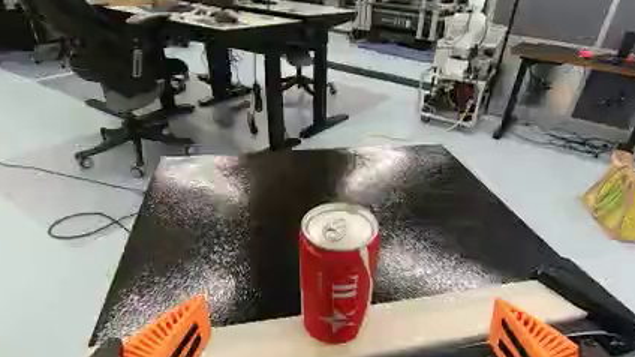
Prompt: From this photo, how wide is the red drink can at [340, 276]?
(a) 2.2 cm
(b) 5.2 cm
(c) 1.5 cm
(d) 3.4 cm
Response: (b)

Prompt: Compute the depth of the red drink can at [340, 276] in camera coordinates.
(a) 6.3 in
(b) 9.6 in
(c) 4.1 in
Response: (b)

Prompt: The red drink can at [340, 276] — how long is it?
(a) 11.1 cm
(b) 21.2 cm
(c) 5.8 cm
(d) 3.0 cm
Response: (a)

